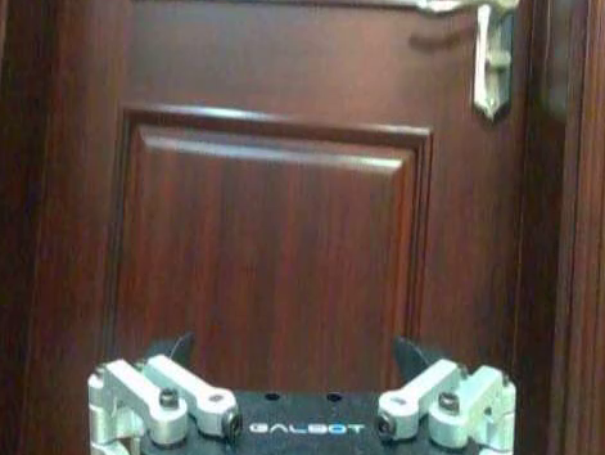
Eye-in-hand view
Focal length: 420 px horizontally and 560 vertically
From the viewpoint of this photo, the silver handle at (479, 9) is 0.550 m away.
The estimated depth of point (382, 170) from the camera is 0.569 m.
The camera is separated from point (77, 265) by 0.600 m.
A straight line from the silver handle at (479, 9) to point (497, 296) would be 0.278 m long.
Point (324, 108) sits 0.577 m from the camera.
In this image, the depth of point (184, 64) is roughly 0.594 m.
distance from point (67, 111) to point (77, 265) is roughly 0.175 m
